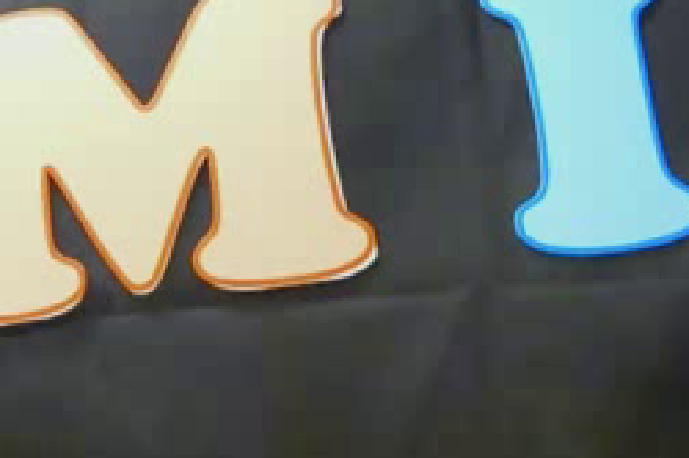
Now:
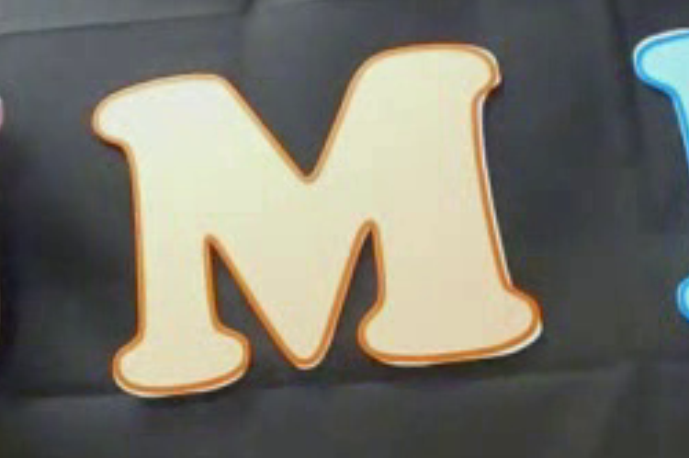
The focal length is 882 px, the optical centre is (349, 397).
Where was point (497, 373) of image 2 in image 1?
[332, 298]
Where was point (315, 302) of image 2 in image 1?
[151, 228]
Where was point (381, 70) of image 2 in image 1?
[223, 1]
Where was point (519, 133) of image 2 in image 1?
[359, 62]
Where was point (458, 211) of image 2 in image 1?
[296, 137]
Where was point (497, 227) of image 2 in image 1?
[334, 153]
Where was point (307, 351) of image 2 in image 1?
[142, 277]
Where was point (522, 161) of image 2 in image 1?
[361, 89]
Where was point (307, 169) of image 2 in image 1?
[145, 99]
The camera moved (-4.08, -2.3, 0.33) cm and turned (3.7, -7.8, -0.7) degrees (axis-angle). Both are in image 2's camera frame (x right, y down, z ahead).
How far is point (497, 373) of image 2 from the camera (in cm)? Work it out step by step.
Same point in image 1: (332, 298)
Lens distortion: too large to triangulate
Estimated depth ≈ 76.8 cm
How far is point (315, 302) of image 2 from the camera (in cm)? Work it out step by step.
Same point in image 1: (151, 228)
Lens distortion: too large to triangulate
Estimated depth ≈ 78.5 cm
